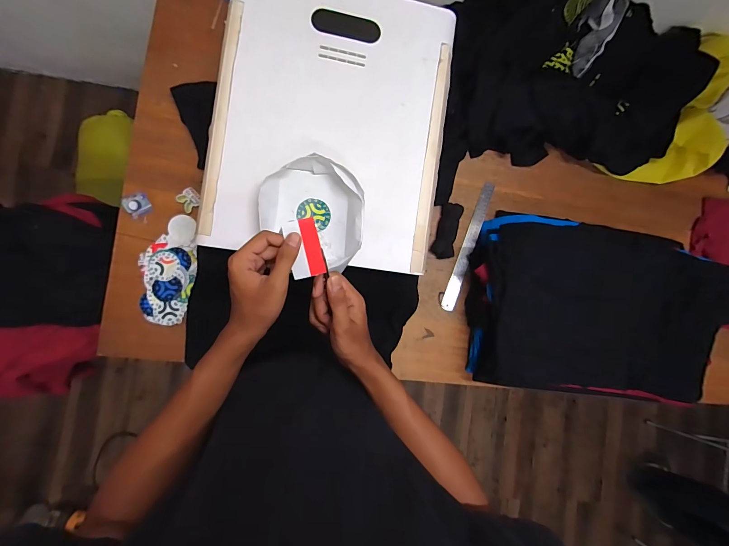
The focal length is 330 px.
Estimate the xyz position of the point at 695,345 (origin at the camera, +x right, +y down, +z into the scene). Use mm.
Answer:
(692, 152, 686)

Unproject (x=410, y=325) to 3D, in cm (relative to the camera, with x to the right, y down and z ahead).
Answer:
(10.5, 12.0, 75.5)

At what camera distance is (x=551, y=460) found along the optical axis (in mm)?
1664

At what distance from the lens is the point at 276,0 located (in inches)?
22.22

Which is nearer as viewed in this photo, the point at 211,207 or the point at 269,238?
the point at 269,238

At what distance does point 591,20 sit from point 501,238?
494 millimetres

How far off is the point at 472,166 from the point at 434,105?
0.784 feet

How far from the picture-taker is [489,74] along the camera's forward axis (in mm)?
713

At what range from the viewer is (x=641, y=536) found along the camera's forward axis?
5.751ft

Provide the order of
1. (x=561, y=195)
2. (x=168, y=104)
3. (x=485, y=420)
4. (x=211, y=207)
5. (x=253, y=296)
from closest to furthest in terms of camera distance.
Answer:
1. (x=253, y=296)
2. (x=211, y=207)
3. (x=168, y=104)
4. (x=561, y=195)
5. (x=485, y=420)

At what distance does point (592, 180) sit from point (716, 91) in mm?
307

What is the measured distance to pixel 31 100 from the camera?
4.394 feet

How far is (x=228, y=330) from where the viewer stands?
1.242 ft

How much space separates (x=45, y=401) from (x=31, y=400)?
4.7 cm

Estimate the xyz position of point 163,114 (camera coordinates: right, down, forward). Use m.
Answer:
(-0.410, -0.323, 0.669)

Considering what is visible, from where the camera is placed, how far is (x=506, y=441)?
5.299 feet

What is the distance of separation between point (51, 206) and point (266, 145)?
67.5 centimetres

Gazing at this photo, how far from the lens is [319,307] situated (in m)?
0.422

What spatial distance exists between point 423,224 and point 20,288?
978 mm

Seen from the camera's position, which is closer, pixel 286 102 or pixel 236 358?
pixel 236 358

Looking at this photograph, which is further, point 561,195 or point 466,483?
point 561,195

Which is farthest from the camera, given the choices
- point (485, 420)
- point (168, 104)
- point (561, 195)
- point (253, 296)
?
point (485, 420)

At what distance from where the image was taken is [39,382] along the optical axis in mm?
828
